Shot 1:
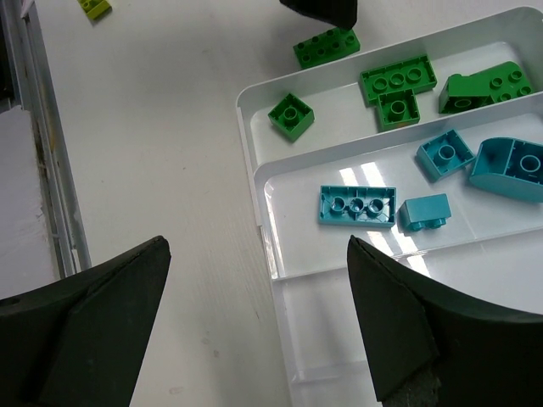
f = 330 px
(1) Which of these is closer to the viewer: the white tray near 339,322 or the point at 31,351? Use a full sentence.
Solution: Between the white tray near 339,322 and the point at 31,351, the one more in the foreground is the point at 31,351.
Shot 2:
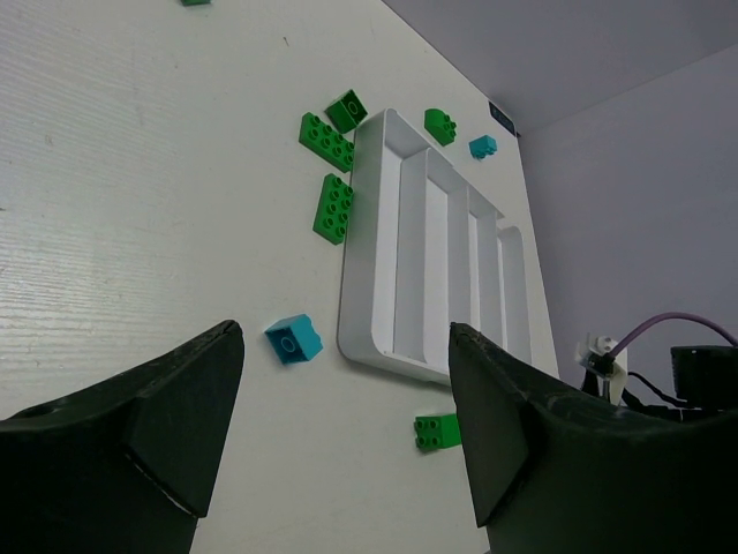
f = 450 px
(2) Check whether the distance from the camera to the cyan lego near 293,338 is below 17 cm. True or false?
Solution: false
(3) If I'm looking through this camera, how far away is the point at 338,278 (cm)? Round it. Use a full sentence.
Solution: The point at 338,278 is at a depth of 43 cm.
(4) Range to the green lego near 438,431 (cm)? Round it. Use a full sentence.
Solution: Along the camera's viewing axis, the green lego near 438,431 is 45 cm out.
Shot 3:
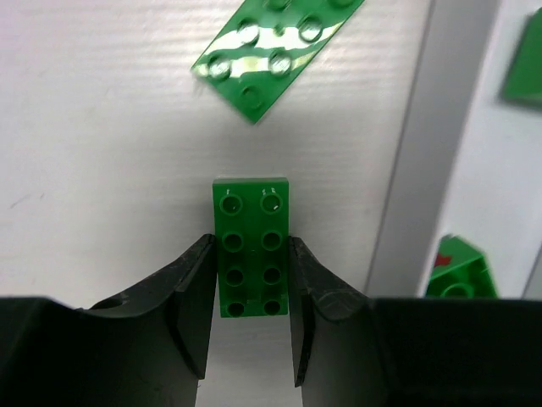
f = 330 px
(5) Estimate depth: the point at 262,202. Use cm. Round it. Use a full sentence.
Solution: Seen from the camera, the point at 262,202 lies at a depth of 13 cm.
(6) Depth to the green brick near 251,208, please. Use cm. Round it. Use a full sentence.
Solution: Along the camera's viewing axis, the green brick near 251,208 is 14 cm out.
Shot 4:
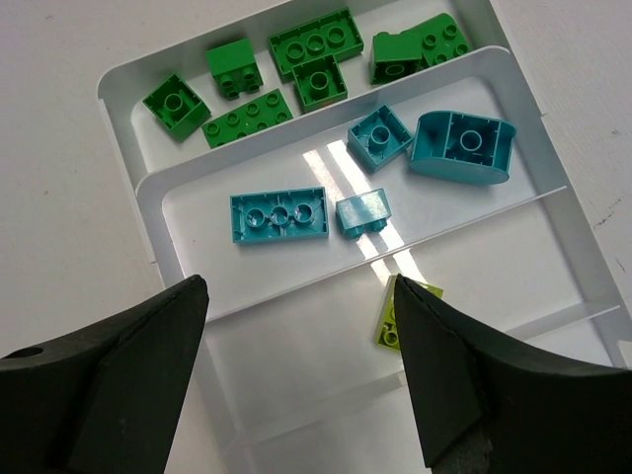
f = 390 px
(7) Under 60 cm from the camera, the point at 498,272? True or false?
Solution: true
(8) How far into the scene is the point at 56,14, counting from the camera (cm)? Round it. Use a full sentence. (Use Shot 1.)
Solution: By my estimate, the point at 56,14 is 46 cm from the camera.
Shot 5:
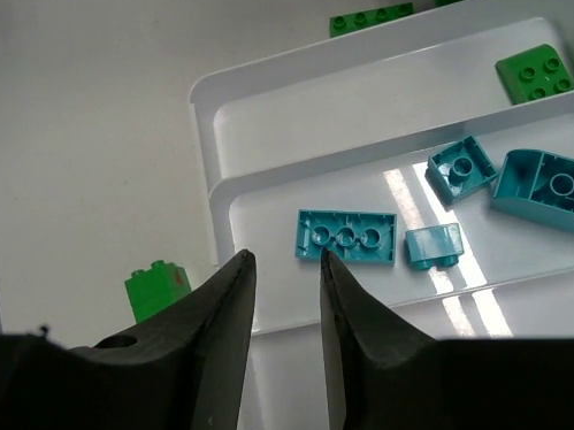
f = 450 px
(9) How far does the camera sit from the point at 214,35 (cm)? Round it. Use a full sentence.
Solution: In camera coordinates, the point at 214,35 has a depth of 38 cm.
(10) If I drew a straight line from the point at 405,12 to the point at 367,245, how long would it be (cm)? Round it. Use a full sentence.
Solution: The point at 367,245 lies at a distance from the point at 405,12 of about 18 cm.
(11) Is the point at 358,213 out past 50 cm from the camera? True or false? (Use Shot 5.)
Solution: false
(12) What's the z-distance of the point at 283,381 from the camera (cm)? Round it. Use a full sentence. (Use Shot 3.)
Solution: The point at 283,381 is at a depth of 18 cm.
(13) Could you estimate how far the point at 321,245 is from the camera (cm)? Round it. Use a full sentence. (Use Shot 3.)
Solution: Looking through the camera, the point at 321,245 is about 15 cm away.
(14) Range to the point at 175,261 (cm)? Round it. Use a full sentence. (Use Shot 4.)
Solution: The depth of the point at 175,261 is 27 cm.
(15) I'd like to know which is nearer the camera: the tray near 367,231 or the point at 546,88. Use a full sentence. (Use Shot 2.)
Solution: Measured from the camera, the closer of the tray near 367,231 and the point at 546,88 is the tray near 367,231.
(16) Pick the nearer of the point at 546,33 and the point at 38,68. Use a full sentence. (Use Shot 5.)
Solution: Comparing the point at 546,33 and the point at 38,68, the smaller distance from the camera belongs to the point at 546,33.
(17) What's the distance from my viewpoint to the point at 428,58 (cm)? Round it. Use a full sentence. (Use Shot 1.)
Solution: The point at 428,58 sits 31 cm from the camera.
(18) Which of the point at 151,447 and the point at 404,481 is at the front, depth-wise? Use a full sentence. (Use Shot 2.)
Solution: Comparing the point at 151,447 with the point at 404,481, the nearer to the camera is the point at 151,447.
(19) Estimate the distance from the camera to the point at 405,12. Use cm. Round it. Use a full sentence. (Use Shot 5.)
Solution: The distance from the camera to the point at 405,12 comes out to 33 cm.
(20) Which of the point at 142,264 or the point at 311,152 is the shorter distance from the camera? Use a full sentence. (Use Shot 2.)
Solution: Of the point at 311,152 and the point at 142,264, the one nearer the lens is the point at 142,264.
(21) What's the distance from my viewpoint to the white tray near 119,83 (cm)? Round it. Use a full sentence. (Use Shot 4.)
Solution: The image puts the white tray near 119,83 at a depth of 27 cm.
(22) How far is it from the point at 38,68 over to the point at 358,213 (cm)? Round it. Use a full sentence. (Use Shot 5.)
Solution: The real-world distance between the point at 38,68 and the point at 358,213 is approximately 33 cm.
